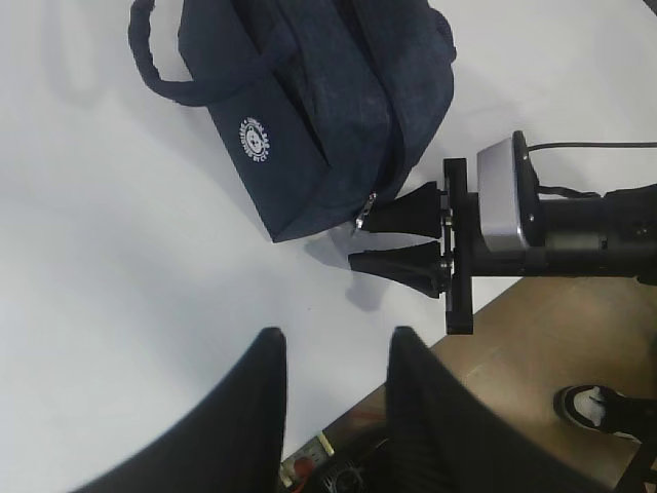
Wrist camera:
**depth of the lunch bag at x=329, y=113**
Roughly 0.294 meters

**depth of pixel x=638, y=333**
Roughly 1.419 meters

**depth of the shoe at x=595, y=406**
Roughly 1.230 meters

**depth of pixel x=604, y=328**
Roughly 1.398 meters

**depth of pixel x=232, y=247**
Roughly 0.434 meters

**depth of pixel x=15, y=382**
Roughly 0.359 meters

**Is pixel x=305, y=309 or is pixel x=337, y=201 the farther one from the camera?**
Pixel x=305, y=309

